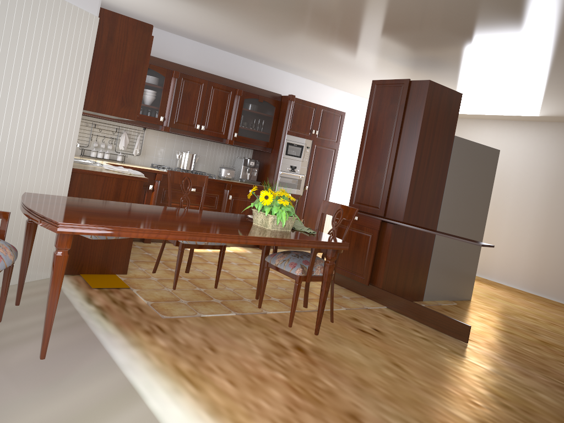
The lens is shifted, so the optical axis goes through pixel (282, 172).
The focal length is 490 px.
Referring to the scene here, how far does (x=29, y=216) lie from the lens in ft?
6.57

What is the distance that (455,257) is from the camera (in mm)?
5309

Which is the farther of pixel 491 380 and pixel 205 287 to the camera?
pixel 205 287

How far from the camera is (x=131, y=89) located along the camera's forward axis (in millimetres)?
3865

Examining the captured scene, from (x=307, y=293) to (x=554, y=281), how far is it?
16.3 feet

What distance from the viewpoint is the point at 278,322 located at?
3.54 m

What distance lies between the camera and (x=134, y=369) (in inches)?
95.1

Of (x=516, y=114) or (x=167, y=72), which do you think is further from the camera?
(x=516, y=114)

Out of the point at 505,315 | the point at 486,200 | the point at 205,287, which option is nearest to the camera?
the point at 205,287

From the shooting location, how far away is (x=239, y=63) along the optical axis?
648 centimetres

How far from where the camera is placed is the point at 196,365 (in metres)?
2.58

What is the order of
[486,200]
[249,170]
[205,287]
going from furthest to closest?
[249,170]
[486,200]
[205,287]

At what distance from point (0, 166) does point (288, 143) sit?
386cm

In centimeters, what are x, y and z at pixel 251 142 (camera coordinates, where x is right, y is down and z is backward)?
(-39, -38, -620)

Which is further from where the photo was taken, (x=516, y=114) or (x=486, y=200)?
(x=516, y=114)

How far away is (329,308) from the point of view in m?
4.14

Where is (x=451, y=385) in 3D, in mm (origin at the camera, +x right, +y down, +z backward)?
(1033, 1298, -2970)

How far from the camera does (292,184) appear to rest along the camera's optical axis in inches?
257

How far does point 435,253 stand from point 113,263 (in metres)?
3.18

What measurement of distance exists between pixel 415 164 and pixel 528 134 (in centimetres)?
351

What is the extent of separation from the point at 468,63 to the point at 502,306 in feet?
9.22

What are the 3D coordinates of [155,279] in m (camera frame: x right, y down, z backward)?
(-1.05, 0.88, -4.02)

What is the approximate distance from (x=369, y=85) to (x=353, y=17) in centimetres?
284
